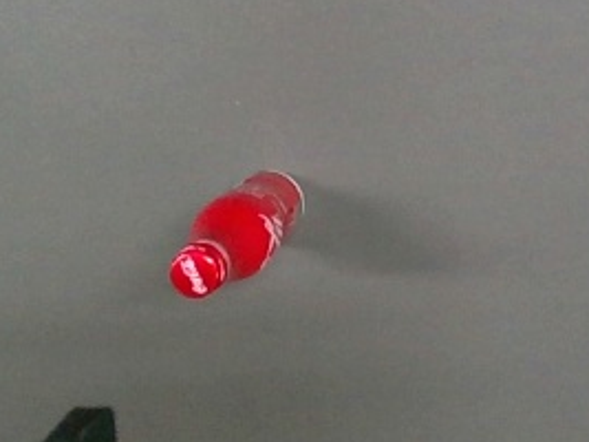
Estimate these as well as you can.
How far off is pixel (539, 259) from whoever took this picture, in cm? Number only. 61.6
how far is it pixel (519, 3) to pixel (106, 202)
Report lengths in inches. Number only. 12.8
